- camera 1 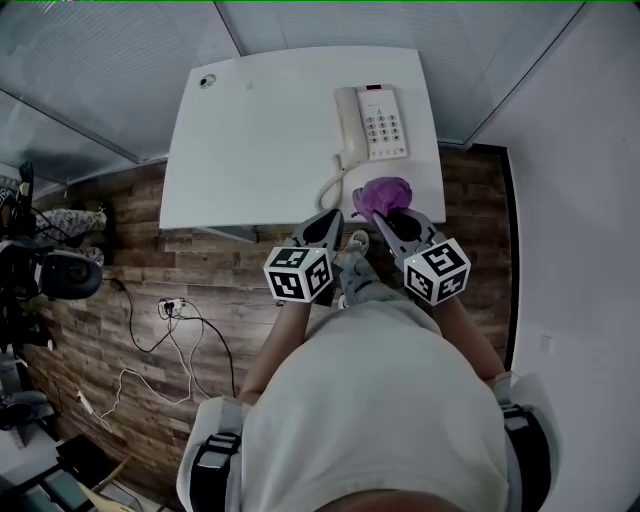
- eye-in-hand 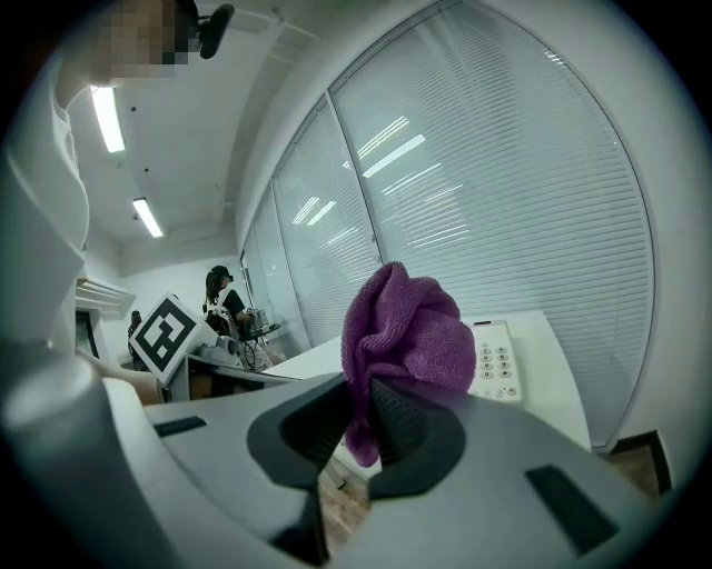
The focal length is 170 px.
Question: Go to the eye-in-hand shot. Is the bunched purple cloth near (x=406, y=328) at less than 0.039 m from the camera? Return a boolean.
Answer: false

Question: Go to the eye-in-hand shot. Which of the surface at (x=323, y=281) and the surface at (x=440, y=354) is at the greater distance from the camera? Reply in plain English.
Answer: Depth comparison of the surface at (x=323, y=281) and the surface at (x=440, y=354): the farther is the surface at (x=323, y=281).

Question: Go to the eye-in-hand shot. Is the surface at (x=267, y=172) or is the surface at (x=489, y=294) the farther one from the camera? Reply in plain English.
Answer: Of the pair the surface at (x=267, y=172) and the surface at (x=489, y=294), the one farther out is the surface at (x=267, y=172).

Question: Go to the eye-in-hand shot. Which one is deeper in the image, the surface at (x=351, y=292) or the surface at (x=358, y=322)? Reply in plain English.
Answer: Of the surface at (x=358, y=322) and the surface at (x=351, y=292), the camera is farther from the surface at (x=351, y=292).

